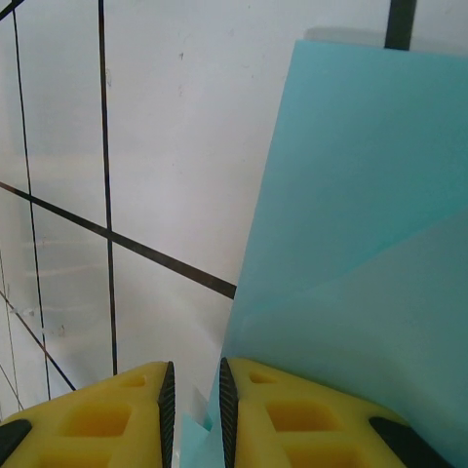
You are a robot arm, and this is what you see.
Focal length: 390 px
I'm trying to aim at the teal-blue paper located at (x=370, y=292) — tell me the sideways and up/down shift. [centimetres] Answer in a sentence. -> The end effector points straight at the teal-blue paper located at (x=370, y=292) after shifting 3.0 centimetres to the right and 3.3 centimetres up.
